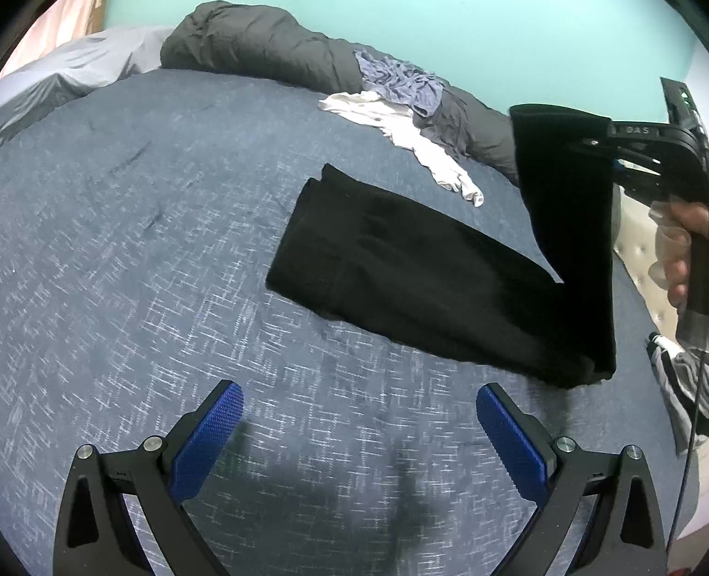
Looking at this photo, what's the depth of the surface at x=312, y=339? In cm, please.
That's 20.0 centimeters.
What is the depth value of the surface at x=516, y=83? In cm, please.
It's roughly 77.2 centimeters from the lens.
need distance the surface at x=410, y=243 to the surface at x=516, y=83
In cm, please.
Roughly 107.4 centimeters.
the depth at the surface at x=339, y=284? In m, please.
I'd estimate 0.208 meters.
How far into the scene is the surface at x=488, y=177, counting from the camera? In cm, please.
Its depth is about 72.3 centimeters.
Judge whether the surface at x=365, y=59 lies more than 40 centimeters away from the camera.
Yes.
